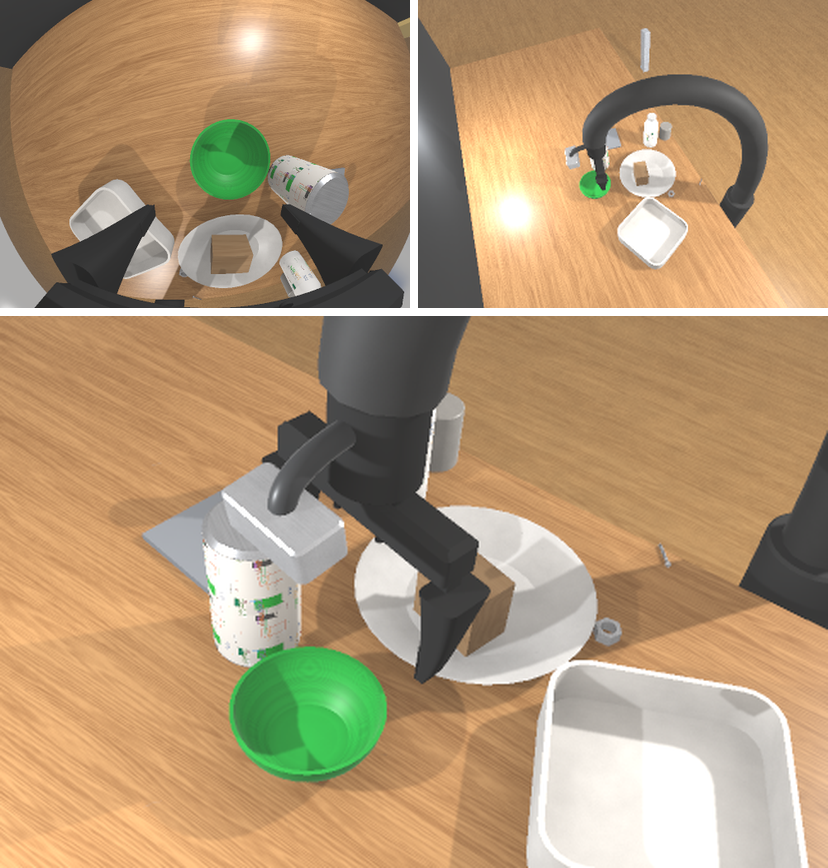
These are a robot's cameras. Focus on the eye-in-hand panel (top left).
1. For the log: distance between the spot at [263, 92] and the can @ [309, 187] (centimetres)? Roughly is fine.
16 cm
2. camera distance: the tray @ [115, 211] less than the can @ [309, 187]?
No
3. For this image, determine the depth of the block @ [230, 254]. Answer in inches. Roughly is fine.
8 in
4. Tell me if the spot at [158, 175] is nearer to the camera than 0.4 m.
Yes
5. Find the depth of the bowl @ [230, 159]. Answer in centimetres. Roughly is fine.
24 cm
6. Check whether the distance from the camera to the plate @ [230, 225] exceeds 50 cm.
No
